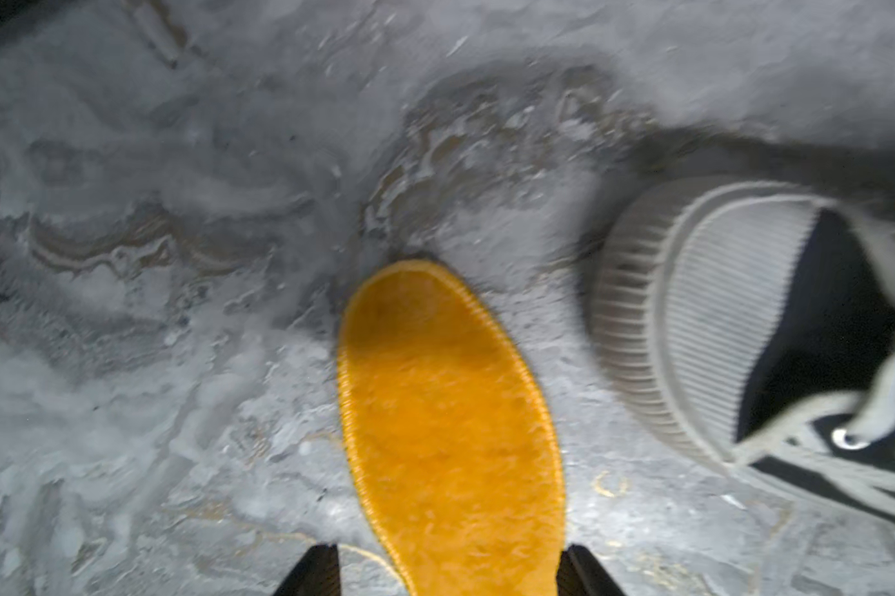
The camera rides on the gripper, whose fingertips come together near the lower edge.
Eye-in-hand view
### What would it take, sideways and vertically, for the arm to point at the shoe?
Move the gripper 11.2 cm to the right and 2.6 cm up.

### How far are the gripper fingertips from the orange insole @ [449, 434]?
It's 6.8 cm.

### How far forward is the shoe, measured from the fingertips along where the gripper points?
4.8 cm or so.

